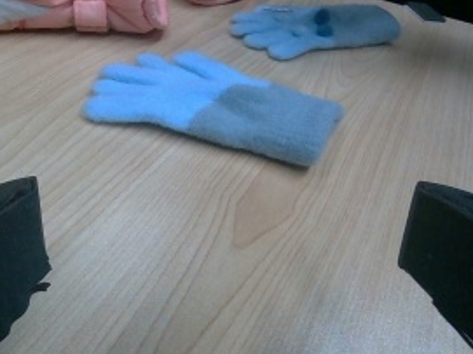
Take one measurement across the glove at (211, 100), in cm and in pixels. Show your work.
True span ≈ 13.4 cm
Edge pixels: (99, 77), (333, 127)
Span in the image = √((333 - 99)² + (127 - 77)²) = 239 px
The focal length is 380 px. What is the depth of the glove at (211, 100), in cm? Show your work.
Distance from the camera = focal length × true span / span in the image = 380 × 13.4 / 239 = 21.3 cm
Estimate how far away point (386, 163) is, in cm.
19.9
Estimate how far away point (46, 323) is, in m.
0.122
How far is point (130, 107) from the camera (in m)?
0.199
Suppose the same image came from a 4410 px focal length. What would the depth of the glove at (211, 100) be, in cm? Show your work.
Distance from the camera = focal length × true span / span in the image = 4410 × 13.4 / 239 = 247.3 cm
